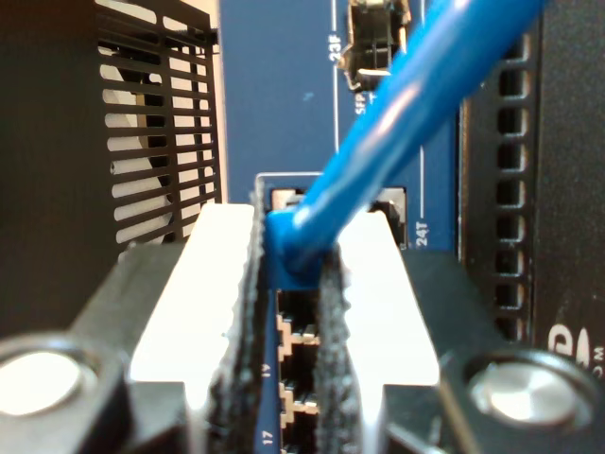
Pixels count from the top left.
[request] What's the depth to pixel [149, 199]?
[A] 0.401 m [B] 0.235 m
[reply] A
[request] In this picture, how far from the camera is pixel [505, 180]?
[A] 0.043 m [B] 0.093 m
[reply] B
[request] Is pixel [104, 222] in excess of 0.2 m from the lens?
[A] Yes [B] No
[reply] A
